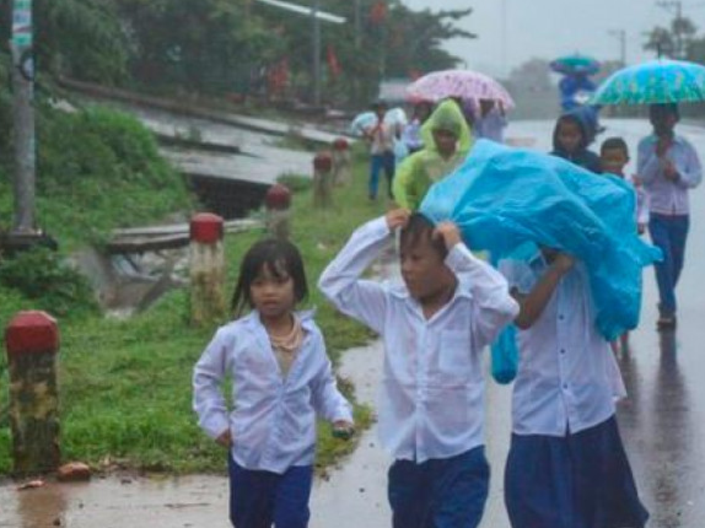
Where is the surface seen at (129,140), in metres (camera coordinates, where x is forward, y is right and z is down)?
(24.10, -3.16, -1.75)

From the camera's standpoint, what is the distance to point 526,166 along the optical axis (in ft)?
17.3

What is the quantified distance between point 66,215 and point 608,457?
13.8m

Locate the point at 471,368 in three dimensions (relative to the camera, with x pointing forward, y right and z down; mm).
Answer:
(5315, 372, 330)

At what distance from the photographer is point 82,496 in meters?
7.58

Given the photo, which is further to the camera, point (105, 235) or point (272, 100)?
point (272, 100)

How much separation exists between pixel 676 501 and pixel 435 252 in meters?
2.52

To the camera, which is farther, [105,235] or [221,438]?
[105,235]

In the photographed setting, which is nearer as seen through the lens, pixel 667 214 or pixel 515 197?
pixel 515 197

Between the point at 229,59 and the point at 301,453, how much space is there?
37.2m

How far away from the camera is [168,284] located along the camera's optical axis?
1613 centimetres

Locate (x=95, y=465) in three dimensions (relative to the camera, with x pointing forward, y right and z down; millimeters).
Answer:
(8069, -1224, 961)

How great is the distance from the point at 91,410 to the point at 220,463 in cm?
149

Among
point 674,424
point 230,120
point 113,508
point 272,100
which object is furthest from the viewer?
point 272,100

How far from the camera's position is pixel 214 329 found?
11.8 m

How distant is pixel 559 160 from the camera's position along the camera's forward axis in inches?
215

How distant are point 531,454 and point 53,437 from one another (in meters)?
3.18

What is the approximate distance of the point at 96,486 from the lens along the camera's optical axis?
7.76 m

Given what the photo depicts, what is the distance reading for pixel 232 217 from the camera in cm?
2454

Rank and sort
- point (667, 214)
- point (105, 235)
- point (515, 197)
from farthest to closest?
point (105, 235)
point (667, 214)
point (515, 197)

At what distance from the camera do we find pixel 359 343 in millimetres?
11380

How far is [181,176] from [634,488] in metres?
19.3

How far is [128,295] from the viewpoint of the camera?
1708cm
